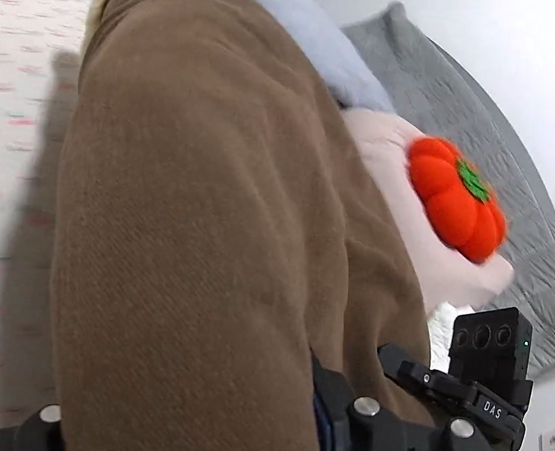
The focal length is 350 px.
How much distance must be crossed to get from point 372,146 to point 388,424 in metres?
0.779

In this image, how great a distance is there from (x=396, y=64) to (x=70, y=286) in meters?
1.697

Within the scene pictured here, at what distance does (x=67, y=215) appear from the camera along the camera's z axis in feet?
0.254

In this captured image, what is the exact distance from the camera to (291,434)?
0.210 feet

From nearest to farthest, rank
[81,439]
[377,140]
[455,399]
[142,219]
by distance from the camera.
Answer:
[81,439], [142,219], [455,399], [377,140]

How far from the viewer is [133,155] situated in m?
0.084

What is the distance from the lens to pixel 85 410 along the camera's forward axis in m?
0.056

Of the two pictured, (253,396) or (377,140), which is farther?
(377,140)

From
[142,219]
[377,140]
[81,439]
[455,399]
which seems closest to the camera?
[81,439]

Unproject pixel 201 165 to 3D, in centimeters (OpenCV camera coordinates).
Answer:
(-1.9, -1.6, 8.8)

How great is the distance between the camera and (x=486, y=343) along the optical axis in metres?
0.213

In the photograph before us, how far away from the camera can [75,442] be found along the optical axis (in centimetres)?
5.4

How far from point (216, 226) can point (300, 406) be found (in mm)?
46

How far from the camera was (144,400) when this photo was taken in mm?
58

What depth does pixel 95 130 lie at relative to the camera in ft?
0.292

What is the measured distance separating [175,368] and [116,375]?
13 millimetres

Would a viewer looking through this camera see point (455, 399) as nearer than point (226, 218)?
No

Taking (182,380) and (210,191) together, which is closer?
(182,380)

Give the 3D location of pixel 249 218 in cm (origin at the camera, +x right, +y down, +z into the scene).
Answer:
(-0.7, -0.2, 8.7)

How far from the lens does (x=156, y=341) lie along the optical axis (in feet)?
0.212

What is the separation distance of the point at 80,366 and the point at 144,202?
0.136 feet

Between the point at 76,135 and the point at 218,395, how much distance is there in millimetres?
85

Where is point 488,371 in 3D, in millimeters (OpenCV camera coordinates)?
(164, 100, 206)
